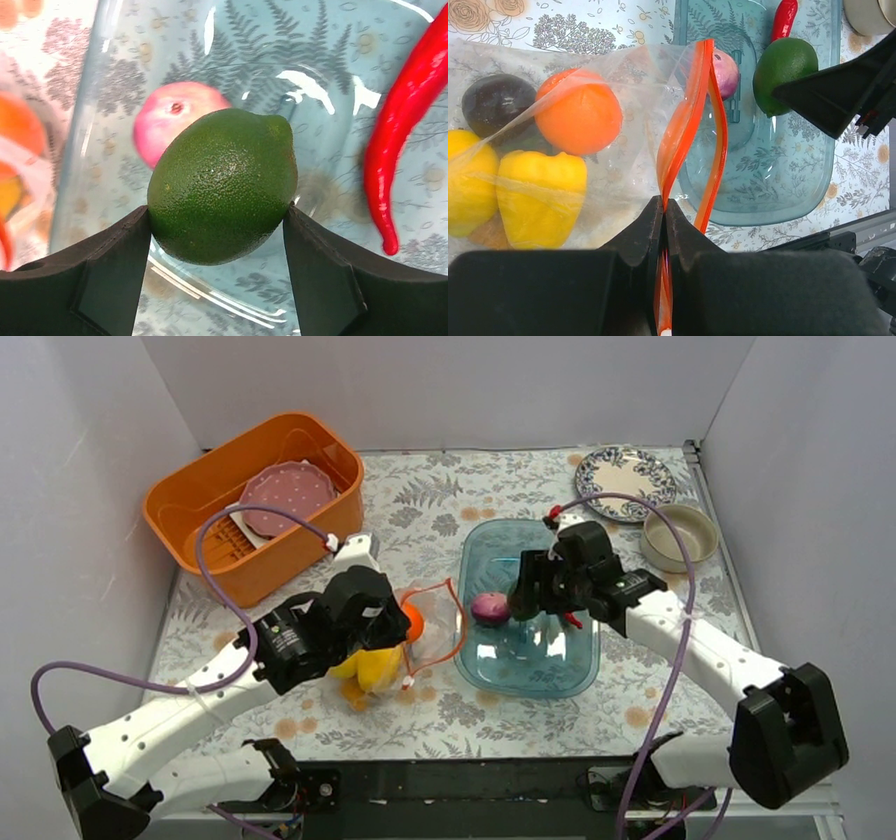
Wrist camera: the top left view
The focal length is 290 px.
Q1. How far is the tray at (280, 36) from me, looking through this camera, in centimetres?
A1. 22.9 cm or so.

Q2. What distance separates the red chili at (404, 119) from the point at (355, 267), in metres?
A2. About 0.152 m.

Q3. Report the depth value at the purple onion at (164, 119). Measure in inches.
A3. Looks like 7.7 in.

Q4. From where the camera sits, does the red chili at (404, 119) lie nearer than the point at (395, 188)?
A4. yes

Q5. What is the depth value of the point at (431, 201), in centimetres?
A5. The depth is 21.2 cm.

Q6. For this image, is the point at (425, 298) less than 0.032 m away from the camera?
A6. no

